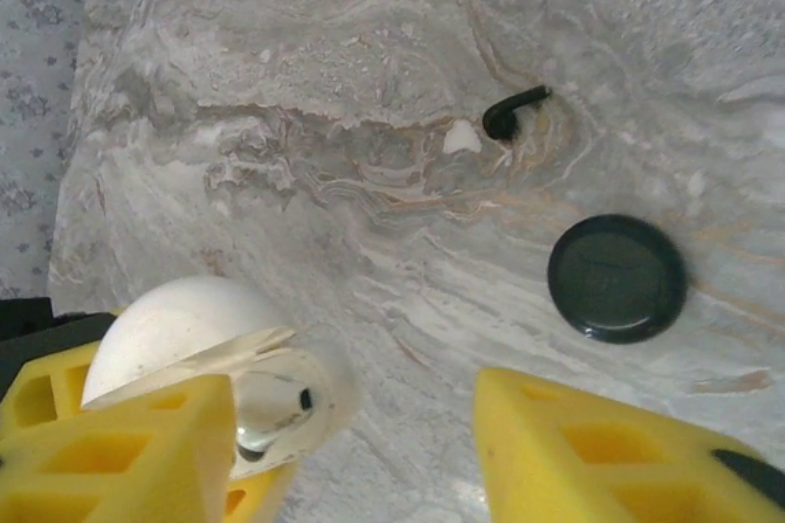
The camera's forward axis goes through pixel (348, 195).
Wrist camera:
<question>From the spot where the gripper fingertips meet, where is the black round disc? I want three numbers in m, along the camera axes x forward, y left, z up.</question>
<answer>(0.104, -0.098, 0.006)</answer>
<question>Suppose the fingertips of the gripper sit at the origin. Along the camera axes, x forward, y left, z up, where is the black earbud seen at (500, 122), in m?</question>
<answer>(0.156, -0.070, 0.069)</answer>
